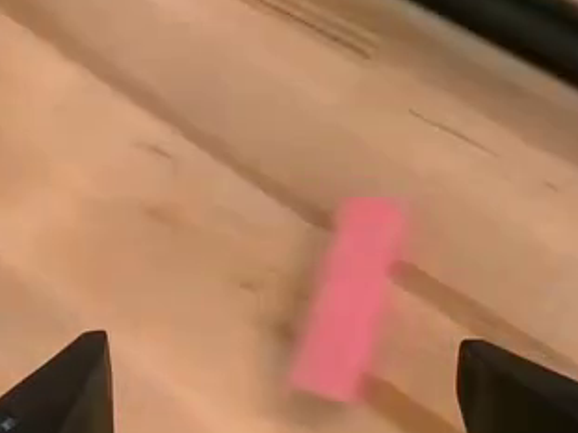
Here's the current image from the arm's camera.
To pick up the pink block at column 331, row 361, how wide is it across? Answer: Probably around 2.4 centimetres.
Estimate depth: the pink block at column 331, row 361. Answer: 22.0 centimetres from the camera.
